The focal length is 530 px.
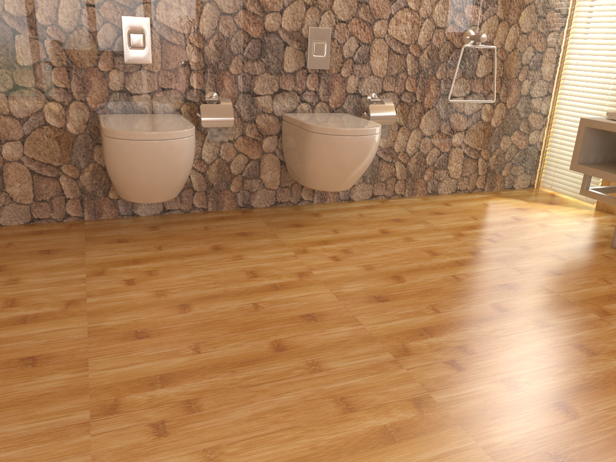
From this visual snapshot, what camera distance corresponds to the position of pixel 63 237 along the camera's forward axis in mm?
2352

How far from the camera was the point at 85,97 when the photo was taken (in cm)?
238

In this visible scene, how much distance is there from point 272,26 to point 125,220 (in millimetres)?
1186

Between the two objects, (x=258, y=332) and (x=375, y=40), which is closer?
(x=258, y=332)

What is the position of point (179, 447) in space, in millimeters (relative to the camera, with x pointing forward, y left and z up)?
(1189, 286, -483)

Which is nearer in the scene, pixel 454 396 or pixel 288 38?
pixel 454 396

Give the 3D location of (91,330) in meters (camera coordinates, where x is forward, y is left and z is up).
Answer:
(1.64, 0.66, -0.31)

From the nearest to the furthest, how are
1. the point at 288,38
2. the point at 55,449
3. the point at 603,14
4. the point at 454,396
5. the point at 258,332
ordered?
the point at 55,449, the point at 454,396, the point at 258,332, the point at 288,38, the point at 603,14

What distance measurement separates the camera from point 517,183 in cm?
350

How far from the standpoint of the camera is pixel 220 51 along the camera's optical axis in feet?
8.30

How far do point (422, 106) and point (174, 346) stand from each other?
2089 millimetres

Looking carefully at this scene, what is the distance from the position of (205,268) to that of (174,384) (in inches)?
29.7

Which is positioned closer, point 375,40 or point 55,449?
point 55,449

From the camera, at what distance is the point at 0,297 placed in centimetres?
181

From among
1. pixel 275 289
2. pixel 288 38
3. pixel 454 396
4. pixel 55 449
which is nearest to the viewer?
pixel 55 449

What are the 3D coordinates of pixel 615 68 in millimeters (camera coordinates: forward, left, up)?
(3031, -1745, 921)

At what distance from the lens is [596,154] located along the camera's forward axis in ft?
8.98

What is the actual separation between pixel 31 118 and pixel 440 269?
1.88 meters

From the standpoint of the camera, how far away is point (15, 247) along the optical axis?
87.6 inches

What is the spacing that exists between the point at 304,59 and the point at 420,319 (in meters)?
1.52

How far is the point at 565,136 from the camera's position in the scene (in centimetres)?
338

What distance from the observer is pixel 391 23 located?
9.21 ft

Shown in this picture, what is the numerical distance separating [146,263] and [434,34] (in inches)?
77.4
